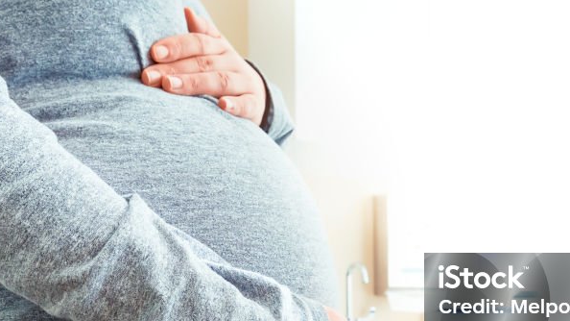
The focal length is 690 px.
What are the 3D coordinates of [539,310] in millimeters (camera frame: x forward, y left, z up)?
(1875, -715, -421)

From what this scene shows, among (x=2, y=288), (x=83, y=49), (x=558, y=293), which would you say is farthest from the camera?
(x=558, y=293)

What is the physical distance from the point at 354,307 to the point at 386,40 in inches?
29.6

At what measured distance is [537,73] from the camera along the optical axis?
6.17ft

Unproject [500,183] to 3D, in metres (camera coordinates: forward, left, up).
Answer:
(1.95, -0.62, -0.06)

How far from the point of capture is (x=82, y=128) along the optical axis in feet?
2.21

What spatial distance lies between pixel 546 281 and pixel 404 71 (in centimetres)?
71

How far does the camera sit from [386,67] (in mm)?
1938

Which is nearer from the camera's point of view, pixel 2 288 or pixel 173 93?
pixel 2 288

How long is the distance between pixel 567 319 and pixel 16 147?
1733 mm

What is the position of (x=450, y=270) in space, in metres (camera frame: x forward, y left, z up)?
(1.91, -0.47, -0.31)

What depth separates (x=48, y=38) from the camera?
2.44 feet

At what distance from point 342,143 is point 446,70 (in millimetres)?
378

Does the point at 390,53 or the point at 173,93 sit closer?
the point at 173,93

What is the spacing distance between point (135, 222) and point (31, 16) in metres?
0.32

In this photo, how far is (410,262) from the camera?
1.89 m

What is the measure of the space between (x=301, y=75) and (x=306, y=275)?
44.1 inches

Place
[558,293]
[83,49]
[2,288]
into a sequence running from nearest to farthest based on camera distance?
[2,288], [83,49], [558,293]

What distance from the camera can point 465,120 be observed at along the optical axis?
1.98 metres

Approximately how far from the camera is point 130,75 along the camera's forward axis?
79cm

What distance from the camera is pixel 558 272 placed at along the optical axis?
184 centimetres

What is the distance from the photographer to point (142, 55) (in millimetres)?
793

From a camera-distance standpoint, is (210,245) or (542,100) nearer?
(210,245)
